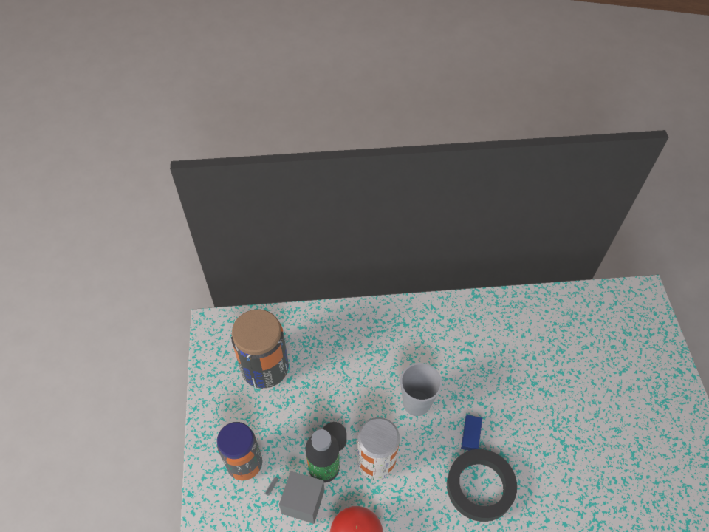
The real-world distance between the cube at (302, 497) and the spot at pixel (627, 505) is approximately 53.7 cm.
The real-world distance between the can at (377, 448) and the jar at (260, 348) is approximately 25.0 cm.
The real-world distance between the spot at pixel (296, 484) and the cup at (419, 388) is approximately 28.3 cm.
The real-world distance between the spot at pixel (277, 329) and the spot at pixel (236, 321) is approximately 7.1 cm.
